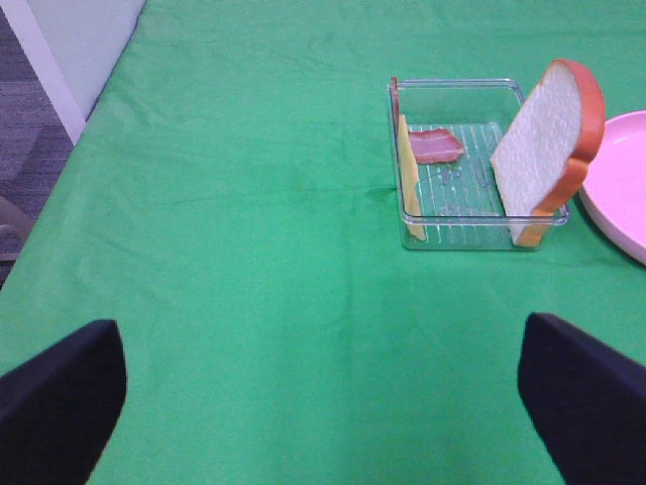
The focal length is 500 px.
**If the gripper visits the bacon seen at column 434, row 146 and then comes home, is the outward part of the trip rightward as seen from the wrist camera?**
yes

**Seen from the camera, does reaching the crust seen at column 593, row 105 from its left put the hand between the bacon and the crust?**
yes

